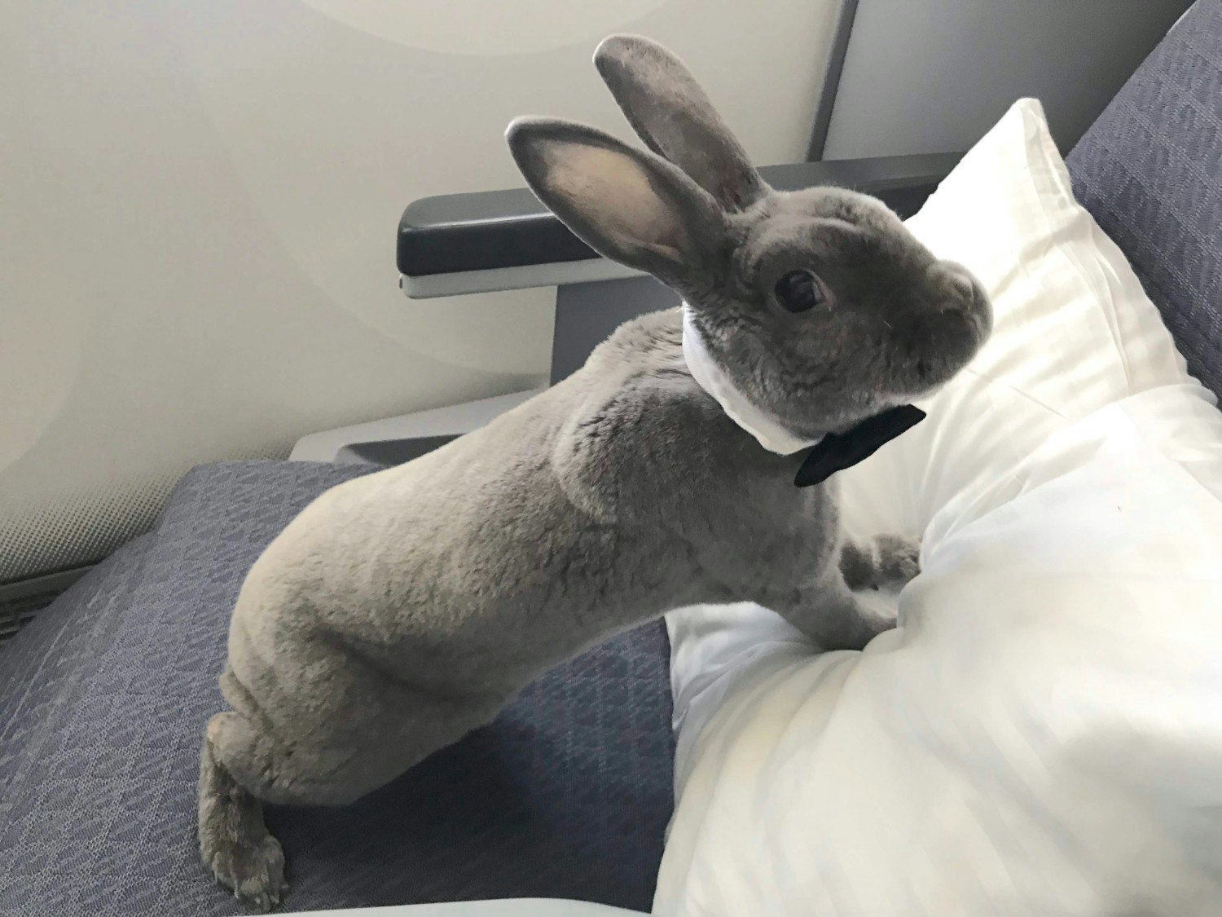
Checking the black bow tie against pixel 7,597, the one with less depth is the black bow tie.
Depth comparison of pixel 156,716 and pixel 1112,285: the farther is pixel 156,716.
As far as I can tell, the armrest is 0.688 metres from the camera.
